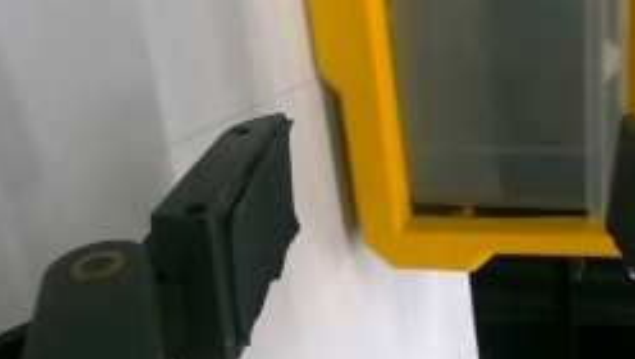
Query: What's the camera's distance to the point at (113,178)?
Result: Maybe 0.121 meters.
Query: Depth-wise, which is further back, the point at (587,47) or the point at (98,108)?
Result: The point at (587,47) is more distant.
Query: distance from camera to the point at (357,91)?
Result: 0.193 meters or so.
